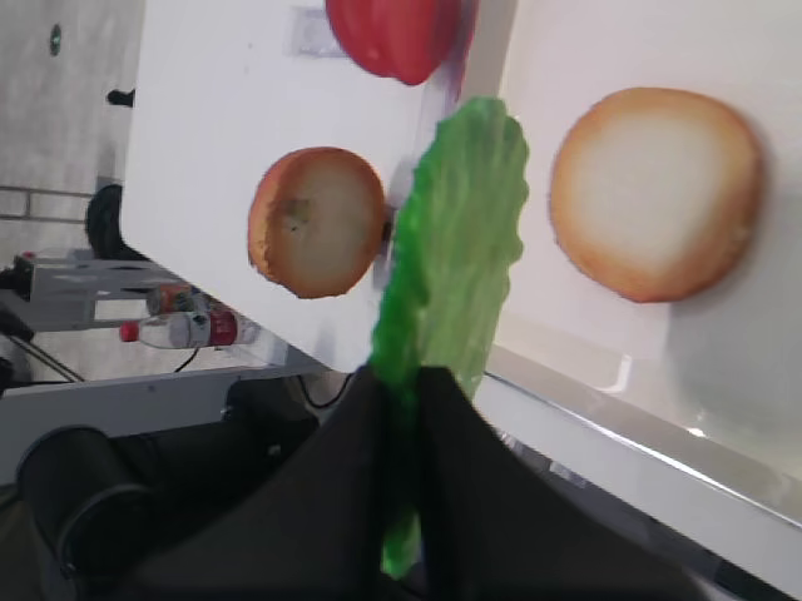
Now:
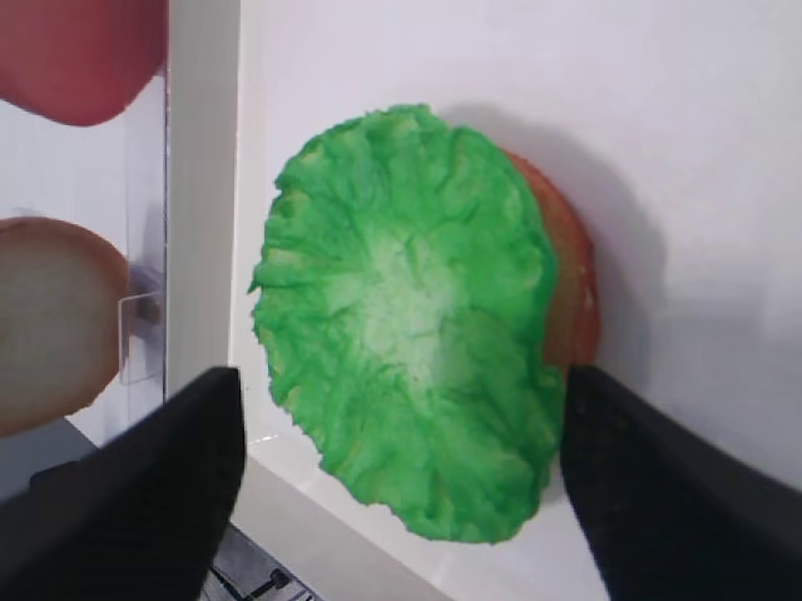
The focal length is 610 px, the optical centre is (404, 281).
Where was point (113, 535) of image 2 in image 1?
on the gripper
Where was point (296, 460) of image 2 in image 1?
[512, 332]
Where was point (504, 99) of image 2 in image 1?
[724, 70]
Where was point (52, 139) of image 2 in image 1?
[315, 116]
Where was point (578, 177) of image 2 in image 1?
[774, 114]
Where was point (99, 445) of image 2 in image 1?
[308, 351]
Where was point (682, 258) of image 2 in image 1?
out of view
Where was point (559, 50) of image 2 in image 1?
[766, 41]
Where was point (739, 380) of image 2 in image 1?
out of view
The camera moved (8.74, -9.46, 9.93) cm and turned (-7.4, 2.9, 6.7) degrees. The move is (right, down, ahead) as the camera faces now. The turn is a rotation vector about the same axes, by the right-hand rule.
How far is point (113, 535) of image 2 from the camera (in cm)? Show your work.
In image 1: it moves with the camera, so can't triangulate
Estimated depth: about 7.1 cm
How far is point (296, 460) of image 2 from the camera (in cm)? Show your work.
In image 1: (512, 332)
Lens distortion: small
Corrected for the turn = (512, 332) rotated by (7.4, -2.9, -6.7) degrees = (481, 242)
Parallax in y = 242 - 460 = -218 px
Pixels from centre = 242 - 281 = -39 px
Depth = (focal length * move down - pixels from centre * move ahead) / parallax = (610 * (-9.46) - (-39) * 9.93) / (-218) = (-5770.6 - (-387.27)) / (-218) = -5383.33 / (-218) = 24.7 cm
